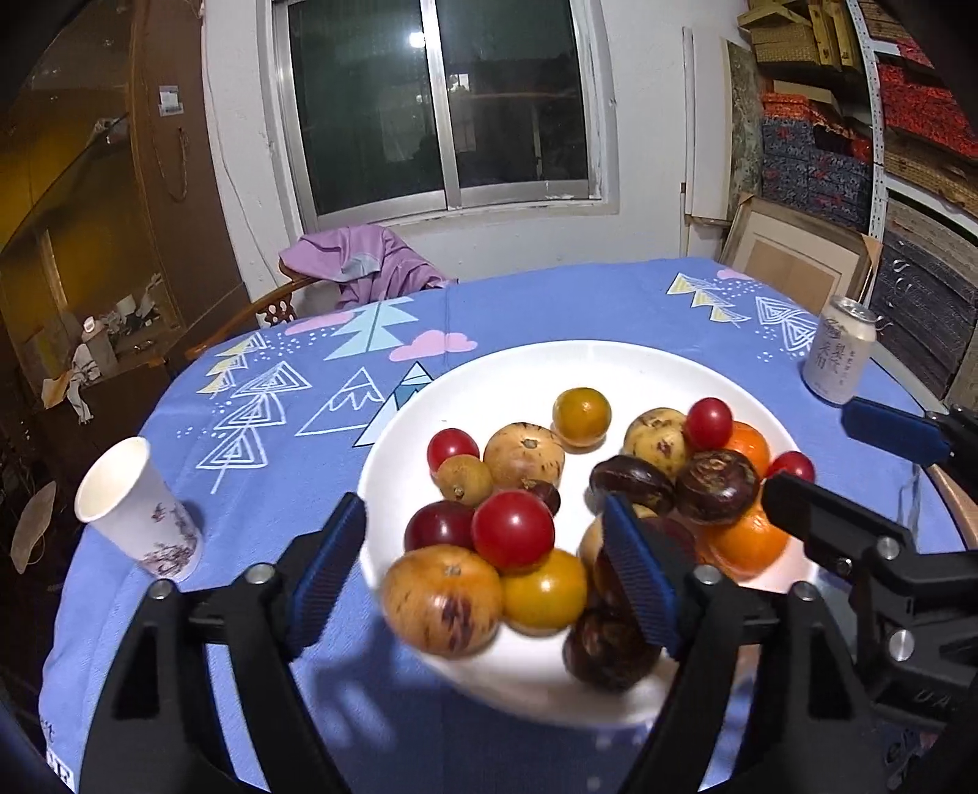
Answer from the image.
(1) In this photo, would you say the white plate at pixel (521, 677) is down or up from the small round red tomato at pixel (511, 524)?
Solution: down
(2) In terms of width, is the small round red tomato at pixel (511, 524) larger than 7 cm?
Solution: nope
